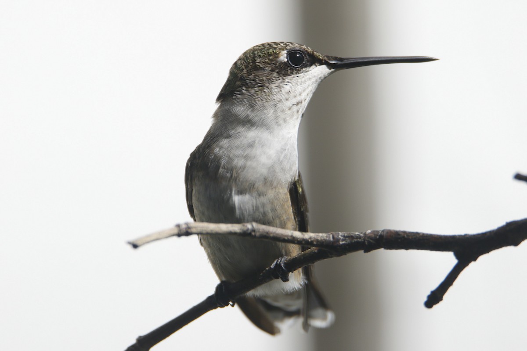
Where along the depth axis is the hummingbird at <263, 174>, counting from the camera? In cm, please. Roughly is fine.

12 cm

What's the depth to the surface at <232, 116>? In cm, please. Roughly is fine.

12 cm

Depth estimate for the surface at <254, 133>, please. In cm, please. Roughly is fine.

12 cm

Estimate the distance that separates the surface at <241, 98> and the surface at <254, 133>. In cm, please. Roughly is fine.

1 cm

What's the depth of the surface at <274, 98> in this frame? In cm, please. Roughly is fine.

12 cm

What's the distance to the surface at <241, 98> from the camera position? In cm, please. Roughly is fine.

13 cm

